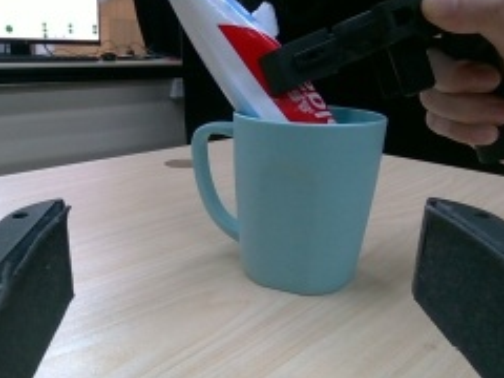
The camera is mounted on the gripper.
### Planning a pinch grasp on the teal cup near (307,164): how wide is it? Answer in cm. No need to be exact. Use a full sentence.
A grasp on the teal cup near (307,164) requires a jaw opening of about 10 cm.

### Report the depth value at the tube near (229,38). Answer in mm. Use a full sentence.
The estimated depth of the tube near (229,38) from the camera is 252 mm.

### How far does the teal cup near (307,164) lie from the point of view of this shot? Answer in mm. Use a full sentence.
In camera coordinates, the teal cup near (307,164) has a depth of 237 mm.

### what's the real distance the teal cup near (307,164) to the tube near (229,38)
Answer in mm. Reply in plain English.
Straight-line distance, the teal cup near (307,164) to the tube near (229,38): 82 mm.

